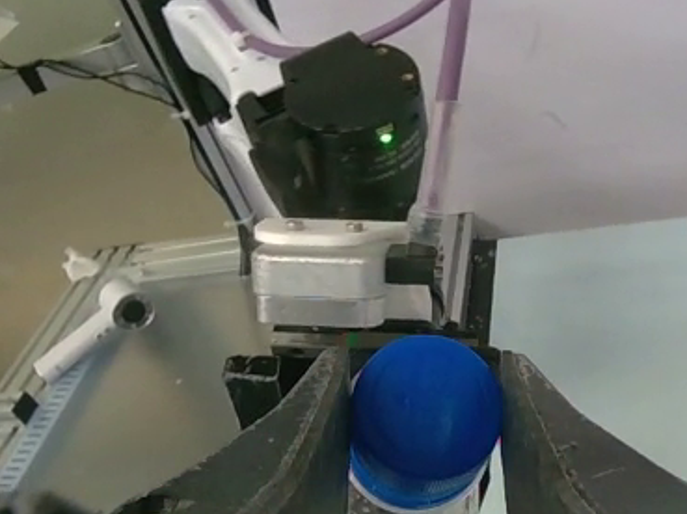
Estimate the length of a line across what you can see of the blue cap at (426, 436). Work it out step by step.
Physical size ≈ 3.4 cm
Opposite edges: (424, 508), (429, 337)
Size in the image = sqrt((429 - 424)^2 + (508 - 337)^2) = 171 px
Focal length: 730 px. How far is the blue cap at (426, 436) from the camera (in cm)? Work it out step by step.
Distance = focal length * physical size / size in the image = 730 * 3.4 / 171 = 14.5 cm
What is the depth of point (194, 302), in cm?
93.8
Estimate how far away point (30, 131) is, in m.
1.071
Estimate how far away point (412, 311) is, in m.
0.265
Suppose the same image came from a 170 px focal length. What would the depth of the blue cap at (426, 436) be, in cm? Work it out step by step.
Distance = focal length * physical size / size in the image = 170 * 3.4 / 171 = 3.4 cm
